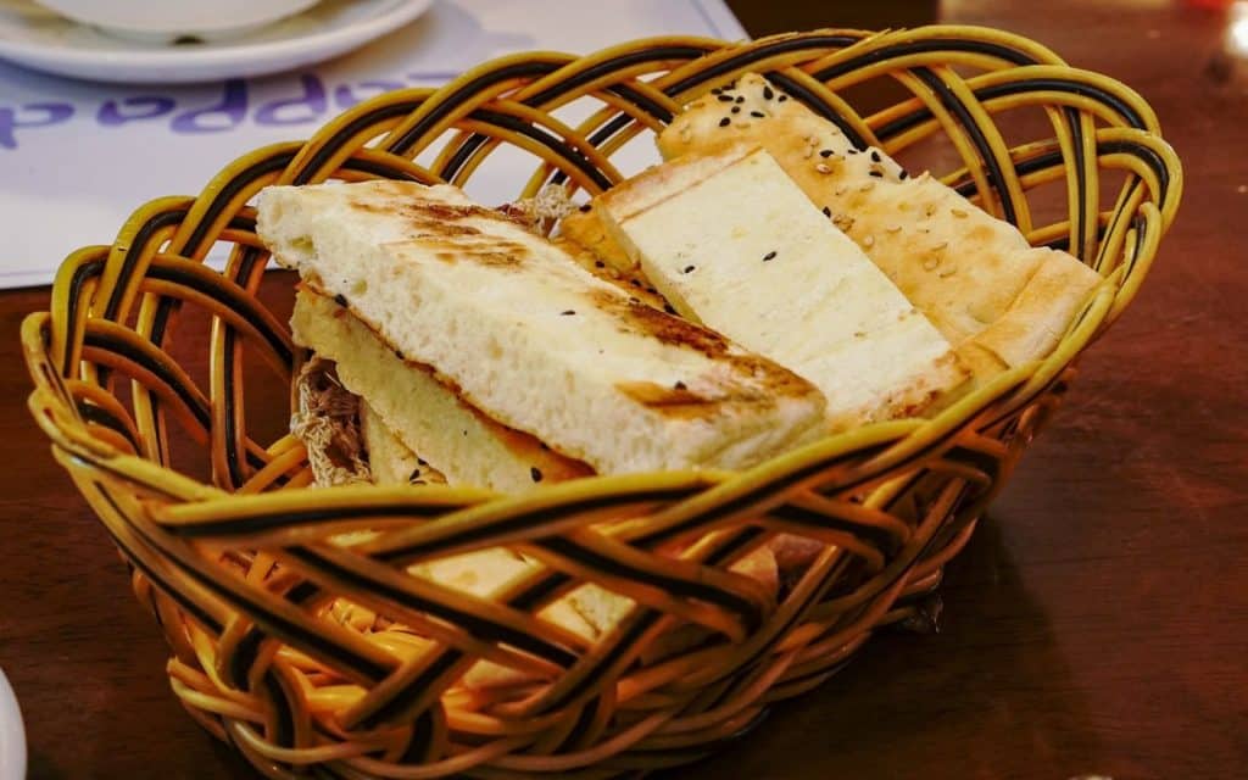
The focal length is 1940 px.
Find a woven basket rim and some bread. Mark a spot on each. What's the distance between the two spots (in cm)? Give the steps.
Woven basket rim: at (826, 444), depth ≈ 33.5 cm
Bread: at (536, 330), depth ≈ 39.6 cm
Difference across the image ≈ 5.7 cm
Depth difference = 39.6 - 33.5 = 6.1 cm
Distance = √(difference across the image² + depth difference²) = √(5.7² + 6.1²) = 8.3 cm
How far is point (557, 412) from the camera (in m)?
0.39
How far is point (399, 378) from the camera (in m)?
0.44
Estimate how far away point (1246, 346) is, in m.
0.53
